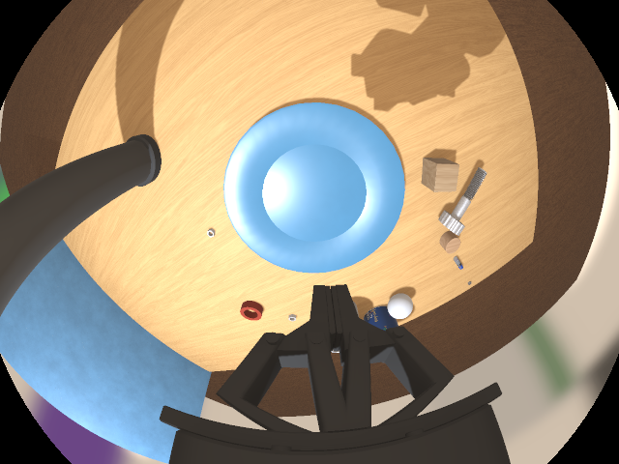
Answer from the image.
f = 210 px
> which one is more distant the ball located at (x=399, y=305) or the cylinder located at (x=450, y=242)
It would be the ball.
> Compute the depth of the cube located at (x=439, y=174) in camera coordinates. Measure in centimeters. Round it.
About 24cm.
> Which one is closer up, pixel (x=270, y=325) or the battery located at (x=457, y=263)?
The battery located at (x=457, y=263) sits closer.
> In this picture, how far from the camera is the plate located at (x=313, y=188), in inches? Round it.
12in.
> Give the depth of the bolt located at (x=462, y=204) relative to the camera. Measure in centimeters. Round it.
That's 27cm.
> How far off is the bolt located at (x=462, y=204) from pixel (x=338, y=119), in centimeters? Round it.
Roughly 24cm in a straight line.
